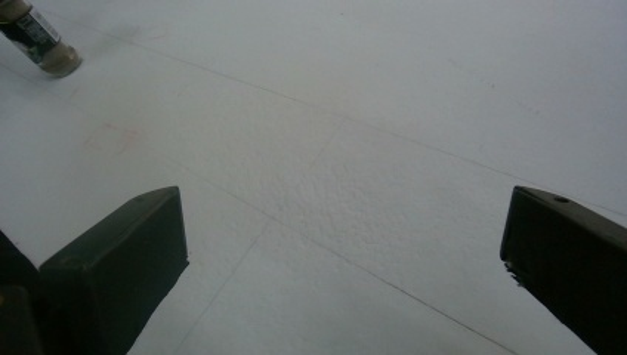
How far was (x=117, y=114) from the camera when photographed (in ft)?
0.938

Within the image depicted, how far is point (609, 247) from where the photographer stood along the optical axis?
63mm

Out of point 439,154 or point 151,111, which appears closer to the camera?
point 439,154

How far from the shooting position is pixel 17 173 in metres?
0.267

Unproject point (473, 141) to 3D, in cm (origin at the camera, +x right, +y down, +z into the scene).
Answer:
(10.8, -2.5, 21.2)

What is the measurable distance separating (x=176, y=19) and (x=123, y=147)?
7.02 inches

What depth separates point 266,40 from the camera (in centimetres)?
30.8

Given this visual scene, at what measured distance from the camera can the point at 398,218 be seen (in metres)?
0.192

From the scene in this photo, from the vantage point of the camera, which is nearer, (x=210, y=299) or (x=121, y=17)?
(x=210, y=299)

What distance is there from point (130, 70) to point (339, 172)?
0.248 m

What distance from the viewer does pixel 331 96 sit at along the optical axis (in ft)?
0.833

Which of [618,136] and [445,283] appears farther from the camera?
[618,136]

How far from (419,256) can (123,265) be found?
0.499 ft

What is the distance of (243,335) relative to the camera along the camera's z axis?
17.2 cm

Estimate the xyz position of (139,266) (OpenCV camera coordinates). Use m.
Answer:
(-0.038, 0.019, 0.069)

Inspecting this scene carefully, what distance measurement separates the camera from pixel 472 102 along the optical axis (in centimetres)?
22.9

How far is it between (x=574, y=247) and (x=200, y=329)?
174mm

